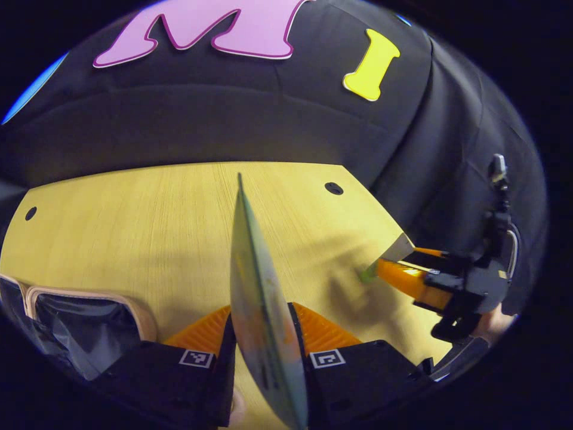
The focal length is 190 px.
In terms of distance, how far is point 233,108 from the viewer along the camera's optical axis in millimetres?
324

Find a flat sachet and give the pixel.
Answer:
(255, 281)

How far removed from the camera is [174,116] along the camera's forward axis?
0.921 ft

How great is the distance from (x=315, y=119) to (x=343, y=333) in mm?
468

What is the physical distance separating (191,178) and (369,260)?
0.432 metres

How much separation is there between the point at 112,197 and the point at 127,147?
0.133 metres

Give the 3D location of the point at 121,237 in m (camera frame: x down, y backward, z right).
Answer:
(0.044, -0.234, -0.280)

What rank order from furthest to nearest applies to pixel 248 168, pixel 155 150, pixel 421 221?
1. pixel 421 221
2. pixel 248 168
3. pixel 155 150

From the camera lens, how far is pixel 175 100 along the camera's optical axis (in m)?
0.252

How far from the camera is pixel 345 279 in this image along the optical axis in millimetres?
307

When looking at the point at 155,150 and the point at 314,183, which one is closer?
the point at 155,150

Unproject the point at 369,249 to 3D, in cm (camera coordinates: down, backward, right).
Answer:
(8.2, -37.3, 17.7)

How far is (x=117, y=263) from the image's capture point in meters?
0.202

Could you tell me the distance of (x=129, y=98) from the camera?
0.194m

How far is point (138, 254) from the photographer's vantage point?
0.227 m

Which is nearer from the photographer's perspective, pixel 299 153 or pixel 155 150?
pixel 155 150

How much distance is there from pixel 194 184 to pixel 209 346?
0.371m

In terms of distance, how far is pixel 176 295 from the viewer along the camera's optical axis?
0.676 ft
